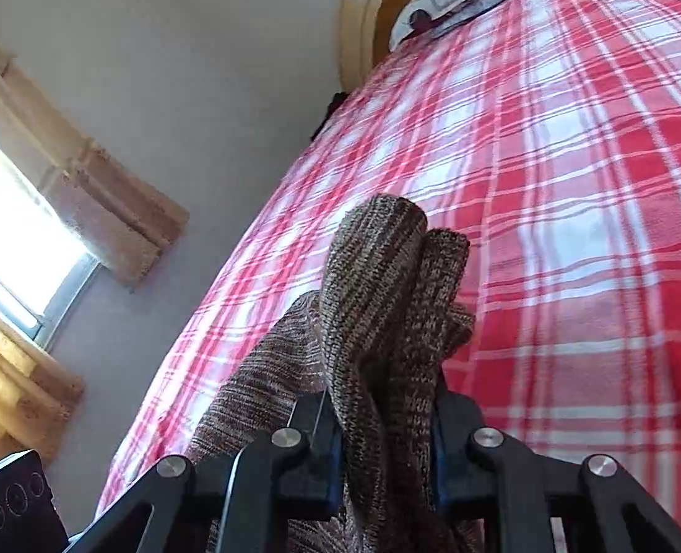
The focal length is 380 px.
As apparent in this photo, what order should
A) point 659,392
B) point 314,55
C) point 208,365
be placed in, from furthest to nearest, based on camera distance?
point 314,55 → point 208,365 → point 659,392

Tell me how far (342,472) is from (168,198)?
169.9 cm

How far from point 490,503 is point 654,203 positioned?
22.3cm

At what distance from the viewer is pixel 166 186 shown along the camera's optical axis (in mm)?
1583

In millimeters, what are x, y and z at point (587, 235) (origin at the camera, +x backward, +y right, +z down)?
(-208, 159, -26)

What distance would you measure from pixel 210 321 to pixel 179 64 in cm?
167.7

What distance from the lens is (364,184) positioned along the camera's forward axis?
22.88 inches

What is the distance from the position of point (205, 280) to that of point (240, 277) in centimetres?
100.5

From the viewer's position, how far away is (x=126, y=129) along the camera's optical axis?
4.842ft

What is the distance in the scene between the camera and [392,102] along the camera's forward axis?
819 millimetres

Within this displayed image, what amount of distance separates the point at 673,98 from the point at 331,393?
35.2 centimetres

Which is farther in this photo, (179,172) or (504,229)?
(179,172)

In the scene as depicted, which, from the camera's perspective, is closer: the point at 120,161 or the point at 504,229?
the point at 504,229

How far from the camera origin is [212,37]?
5.917ft

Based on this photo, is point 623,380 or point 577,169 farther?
point 577,169

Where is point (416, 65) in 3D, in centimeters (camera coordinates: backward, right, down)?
(-91.7, 19.8, -58.1)

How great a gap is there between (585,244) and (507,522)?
21.0 centimetres

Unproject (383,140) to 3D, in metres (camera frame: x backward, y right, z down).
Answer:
(-0.655, 0.075, -0.245)

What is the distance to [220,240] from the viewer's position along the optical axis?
5.630 ft

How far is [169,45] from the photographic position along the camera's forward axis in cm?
164.4

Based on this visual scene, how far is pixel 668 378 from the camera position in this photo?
0.120m

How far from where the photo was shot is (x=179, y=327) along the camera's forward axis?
5.063ft

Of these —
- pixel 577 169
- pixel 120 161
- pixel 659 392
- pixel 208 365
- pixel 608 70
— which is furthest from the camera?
pixel 120 161
